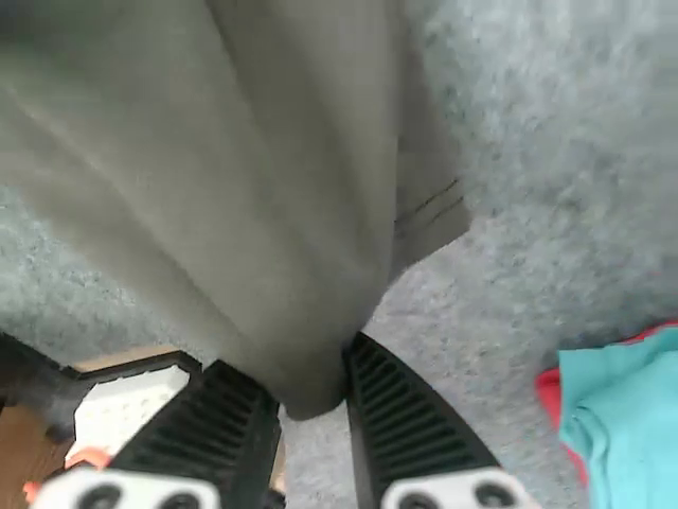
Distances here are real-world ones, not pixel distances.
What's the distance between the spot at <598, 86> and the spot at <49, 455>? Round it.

about 33 centimetres

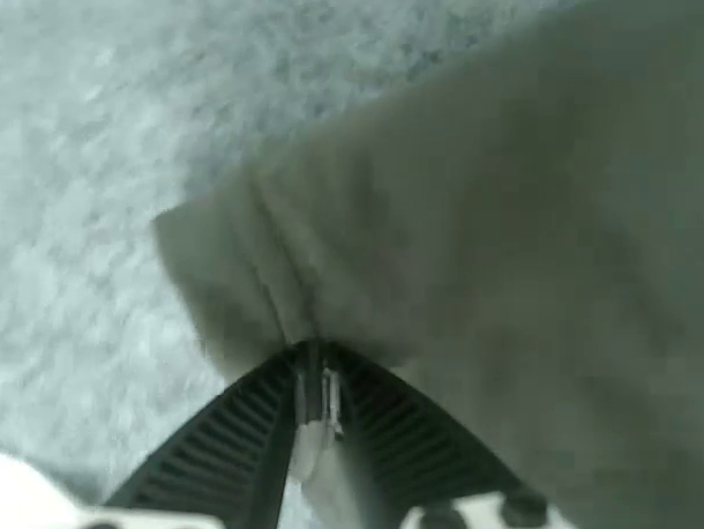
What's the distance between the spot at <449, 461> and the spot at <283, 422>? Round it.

about 4 centimetres

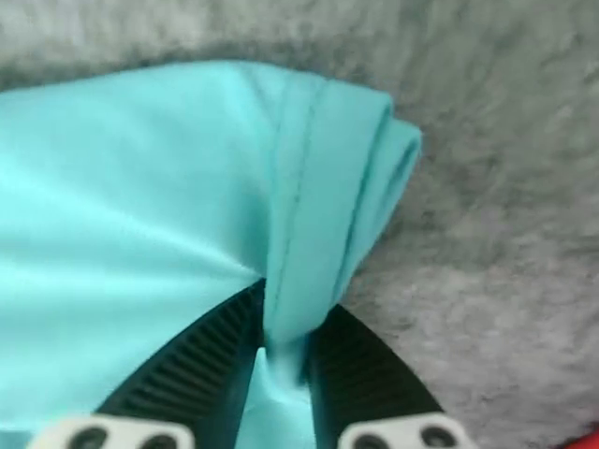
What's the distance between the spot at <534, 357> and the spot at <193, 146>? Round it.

about 12 centimetres

